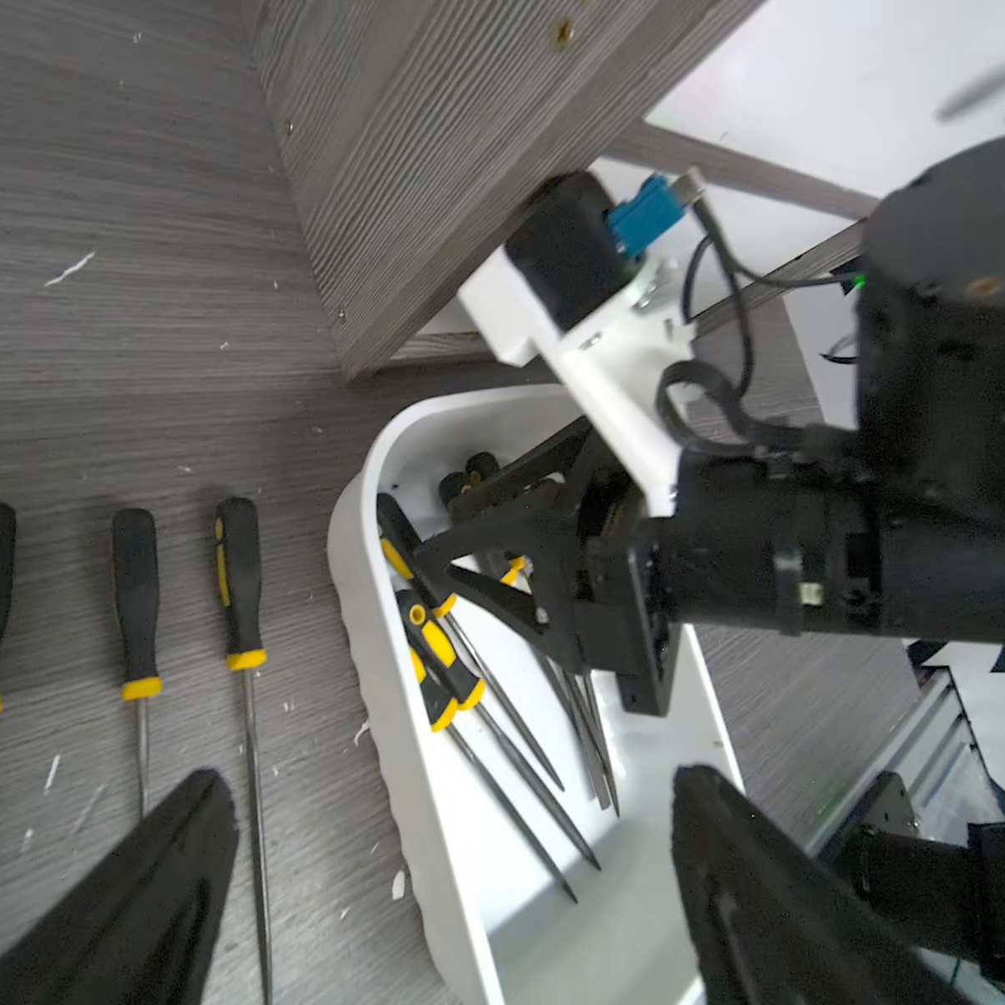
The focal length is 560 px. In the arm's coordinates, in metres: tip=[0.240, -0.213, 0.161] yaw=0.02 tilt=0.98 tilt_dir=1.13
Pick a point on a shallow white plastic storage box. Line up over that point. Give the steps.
Shallow white plastic storage box: at (519, 947)
Going straight down, the gripper lands at: (222, 753)
Gap right in the image ≈ 0.134 m
Gap up in the image ≈ -0.077 m
Image right, in the arm's axes = (cos(yaw), sin(yaw)) = (cos(0.02), sin(0.02)) = (1.000, 0.020)
Image up, in the arm's axes = (-sin(yaw), cos(yaw)) = (-0.020, 1.000)
Move = gap right × image right + gap up × image up = 0.134 × (1.000, 0.020) + (-0.077) × (-0.020, 1.000) = (0.136, -0.074) m
Goal = tip + move = (0.240, -0.213) + (0.136, -0.074) = (0.376, -0.287) m
Distance to move = √(0.136² + (-0.074)²) = 0.155 m
Lined up before moving (within 0.02 m)? 0.155 ≥ 0.02, so no
